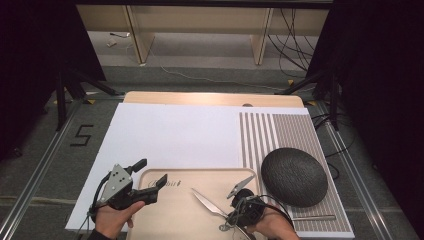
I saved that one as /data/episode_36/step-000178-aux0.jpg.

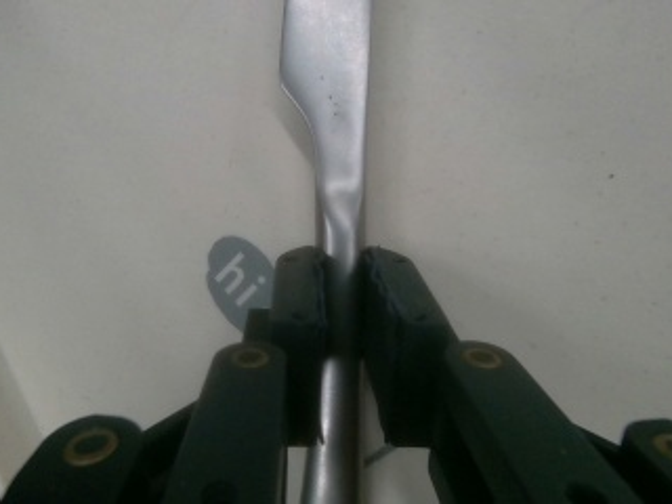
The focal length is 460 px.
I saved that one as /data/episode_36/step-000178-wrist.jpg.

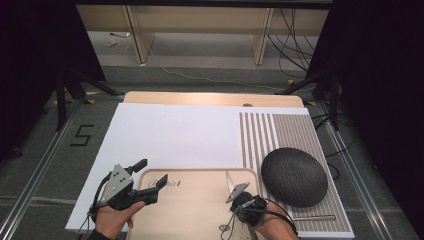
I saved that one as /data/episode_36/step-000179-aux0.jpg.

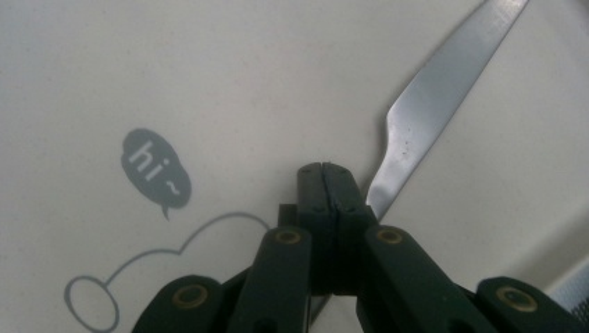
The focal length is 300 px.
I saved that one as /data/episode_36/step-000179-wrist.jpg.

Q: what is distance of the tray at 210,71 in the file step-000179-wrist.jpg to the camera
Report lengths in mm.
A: The depth is 112 millimetres.
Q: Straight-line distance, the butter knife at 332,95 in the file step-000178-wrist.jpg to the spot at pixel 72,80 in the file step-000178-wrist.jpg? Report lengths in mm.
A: 94 millimetres
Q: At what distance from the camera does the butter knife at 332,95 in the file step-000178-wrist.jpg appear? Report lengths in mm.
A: The camera is 93 millimetres from the butter knife at 332,95 in the file step-000178-wrist.jpg.
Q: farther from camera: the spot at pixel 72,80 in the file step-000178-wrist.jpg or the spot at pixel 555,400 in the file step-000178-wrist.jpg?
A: I'd go with the spot at pixel 72,80 in the file step-000178-wrist.jpg.
